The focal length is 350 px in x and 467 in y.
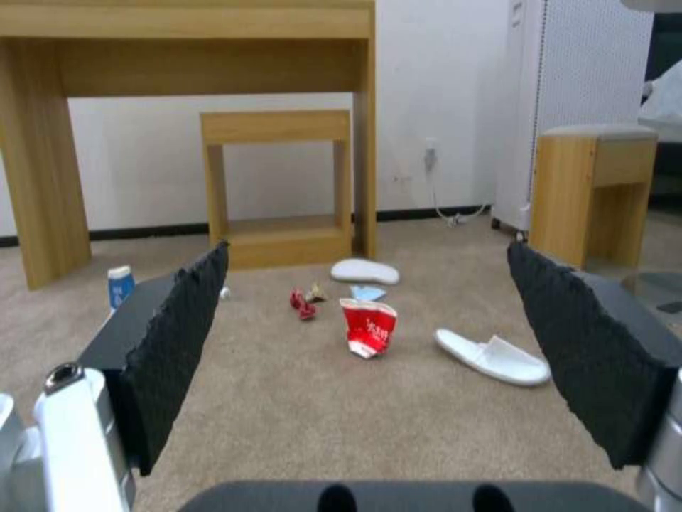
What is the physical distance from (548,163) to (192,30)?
1.41 m

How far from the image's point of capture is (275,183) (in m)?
2.02

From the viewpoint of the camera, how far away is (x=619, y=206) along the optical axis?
1.40 meters

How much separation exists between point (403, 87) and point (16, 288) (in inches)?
78.69

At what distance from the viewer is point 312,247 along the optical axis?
57.98 inches

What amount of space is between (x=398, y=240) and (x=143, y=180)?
4.756ft

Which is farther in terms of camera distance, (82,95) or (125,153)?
(125,153)

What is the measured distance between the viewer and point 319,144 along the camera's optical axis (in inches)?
79.70

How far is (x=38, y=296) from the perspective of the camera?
1.27 meters

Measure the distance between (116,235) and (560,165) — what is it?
221.6cm

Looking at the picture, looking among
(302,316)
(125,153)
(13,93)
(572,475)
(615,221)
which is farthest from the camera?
(125,153)

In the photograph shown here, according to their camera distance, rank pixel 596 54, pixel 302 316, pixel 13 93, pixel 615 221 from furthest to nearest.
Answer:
pixel 596 54
pixel 615 221
pixel 13 93
pixel 302 316

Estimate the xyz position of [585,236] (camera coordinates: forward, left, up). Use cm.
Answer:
(124.1, -89.7, 5.3)

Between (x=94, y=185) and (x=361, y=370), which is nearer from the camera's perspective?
(x=361, y=370)

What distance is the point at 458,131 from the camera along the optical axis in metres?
2.13

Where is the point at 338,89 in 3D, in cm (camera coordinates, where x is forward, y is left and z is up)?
(170.4, 1.5, 62.2)

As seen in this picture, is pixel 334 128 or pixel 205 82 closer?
pixel 334 128

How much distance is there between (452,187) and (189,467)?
1970 mm

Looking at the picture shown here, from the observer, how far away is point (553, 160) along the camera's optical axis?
132.1 centimetres

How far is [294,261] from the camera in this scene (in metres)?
1.47

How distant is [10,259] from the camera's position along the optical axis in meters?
1.66

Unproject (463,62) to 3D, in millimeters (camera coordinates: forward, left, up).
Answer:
(2063, -744, 884)

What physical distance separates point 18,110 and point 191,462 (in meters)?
1.33
